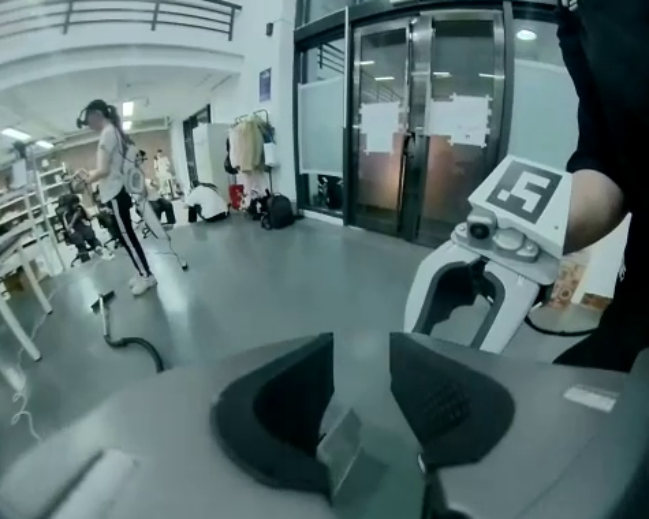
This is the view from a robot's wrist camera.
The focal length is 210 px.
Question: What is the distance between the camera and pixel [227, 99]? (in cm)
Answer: around 279.5 cm

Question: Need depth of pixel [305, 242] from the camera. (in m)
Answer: around 2.202 m

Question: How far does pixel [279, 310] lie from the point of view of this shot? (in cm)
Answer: around 137.9 cm

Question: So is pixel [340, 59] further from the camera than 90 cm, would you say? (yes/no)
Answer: yes

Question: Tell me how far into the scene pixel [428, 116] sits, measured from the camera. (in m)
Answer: around 1.399 m

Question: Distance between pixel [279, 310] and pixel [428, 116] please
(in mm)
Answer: around 1986 mm

